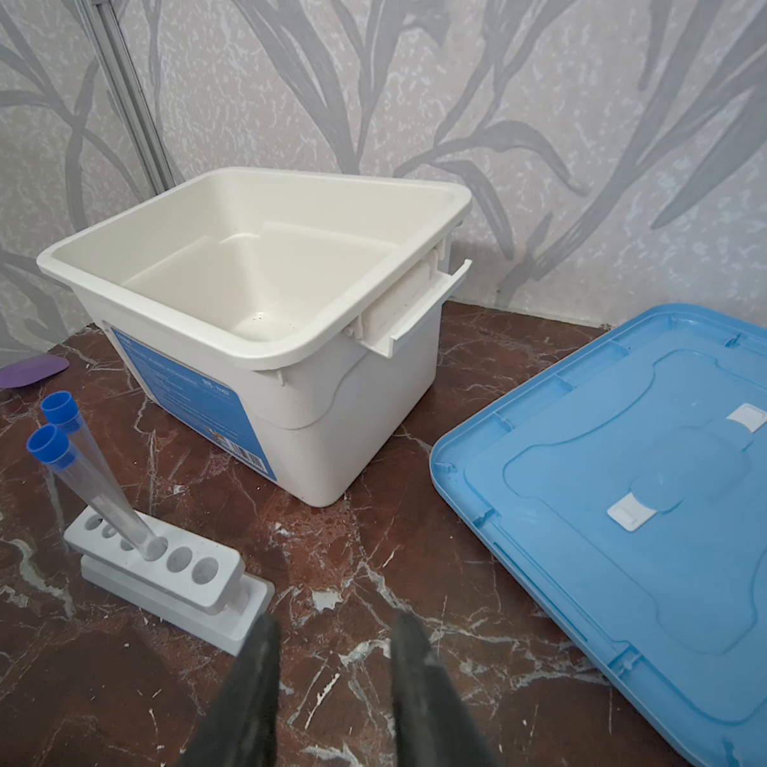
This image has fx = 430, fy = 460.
Looking at this photo's reflection in a mirror, which side of the picture is the blue-capped test tube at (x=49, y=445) on, left or right? Answer: right
Would the blue-capped test tube be cut away before the middle if you cropped the photo bit by bit from its left side? Answer: yes
